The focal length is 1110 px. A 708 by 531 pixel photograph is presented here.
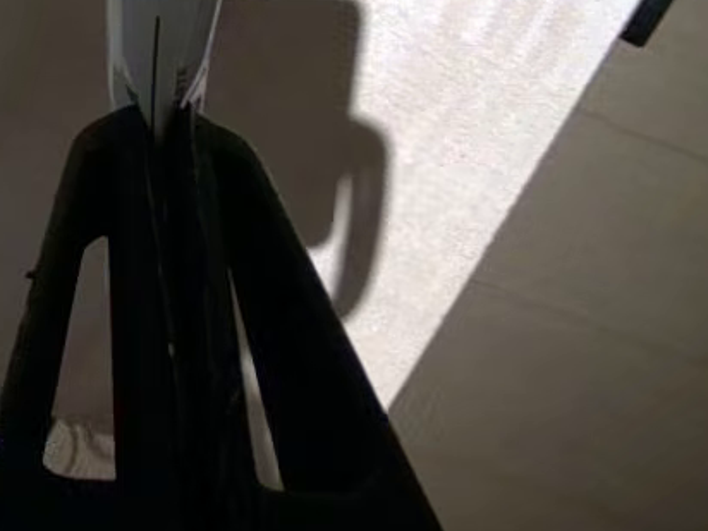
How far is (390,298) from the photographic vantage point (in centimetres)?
26.9

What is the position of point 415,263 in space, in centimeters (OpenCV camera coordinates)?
(1.2, -0.1, 26.7)

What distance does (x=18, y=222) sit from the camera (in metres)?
0.233

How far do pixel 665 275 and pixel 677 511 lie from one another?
32.7 centimetres

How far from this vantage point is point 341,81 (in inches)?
9.50

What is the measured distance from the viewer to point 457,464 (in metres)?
1.362

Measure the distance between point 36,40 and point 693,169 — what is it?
1.119 m

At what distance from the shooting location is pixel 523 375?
4.359ft

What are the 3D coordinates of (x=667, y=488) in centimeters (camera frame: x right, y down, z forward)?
(35.0, 25.7, 146.2)

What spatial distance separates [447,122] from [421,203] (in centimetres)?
1.9

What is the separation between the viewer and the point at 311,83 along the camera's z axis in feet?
0.787

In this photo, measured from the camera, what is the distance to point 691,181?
126.7 centimetres

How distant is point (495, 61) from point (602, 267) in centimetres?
106.4

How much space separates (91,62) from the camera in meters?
0.223

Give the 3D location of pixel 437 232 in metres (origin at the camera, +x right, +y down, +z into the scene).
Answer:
(0.017, -0.008, 0.265)

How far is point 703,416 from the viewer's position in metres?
1.422
